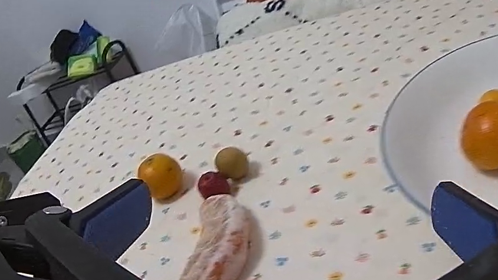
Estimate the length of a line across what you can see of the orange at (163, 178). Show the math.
Actual size ≈ 3.7 cm
Edge pixels: (148, 157), (175, 194)
Size in pixels = sqrt((175 - 148)^2 + (194 - 157)^2) = 46 px
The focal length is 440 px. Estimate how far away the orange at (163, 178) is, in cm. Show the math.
Depth = focal length * actual size / size in pixels = 440 * 3.7 / 46 = 35.4 cm
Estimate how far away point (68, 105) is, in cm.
186.5
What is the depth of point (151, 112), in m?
0.514
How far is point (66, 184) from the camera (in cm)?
42.3
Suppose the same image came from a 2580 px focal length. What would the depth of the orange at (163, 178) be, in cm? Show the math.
Depth = focal length * actual size / size in pixels = 2580 * 3.7 / 46 = 207.5 cm
